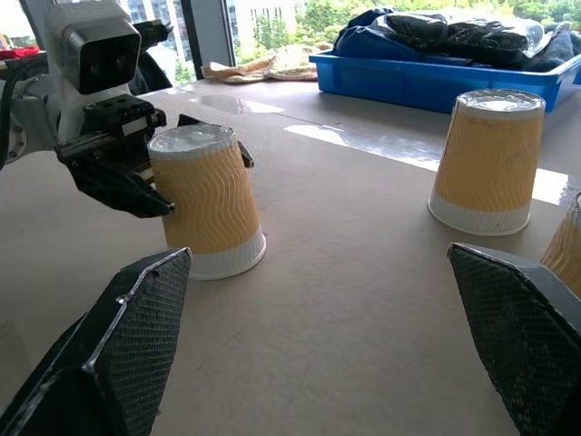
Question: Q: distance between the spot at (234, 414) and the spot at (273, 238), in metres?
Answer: 0.136

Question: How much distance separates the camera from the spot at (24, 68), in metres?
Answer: 0.273

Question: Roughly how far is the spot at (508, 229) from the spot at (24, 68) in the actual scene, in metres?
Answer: 0.378

